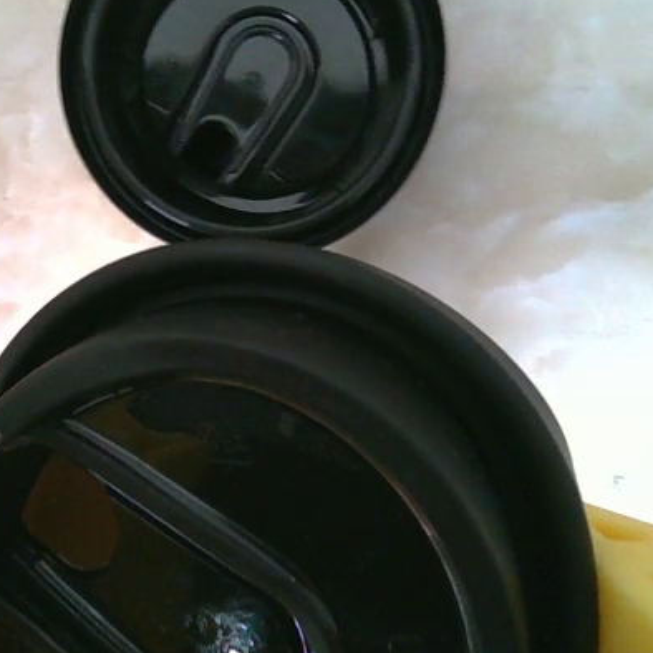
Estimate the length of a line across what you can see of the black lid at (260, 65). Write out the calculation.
Physical size ≈ 8.9 cm
Edges: (62, 65), (443, 65)
Size in the image = 443 - 62 = 381 px
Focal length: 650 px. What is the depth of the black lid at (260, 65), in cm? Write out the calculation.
Distance from the camera = focal length * physical size / size in the image = 650 * 8.9 / 381 = 15.2 cm
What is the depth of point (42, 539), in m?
0.081
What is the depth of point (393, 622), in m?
0.068
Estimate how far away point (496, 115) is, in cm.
16.9
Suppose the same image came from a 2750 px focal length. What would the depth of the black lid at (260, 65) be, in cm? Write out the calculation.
Distance from the camera = focal length * physical size / size in the image = 2750 * 8.9 / 381 = 64.2 cm
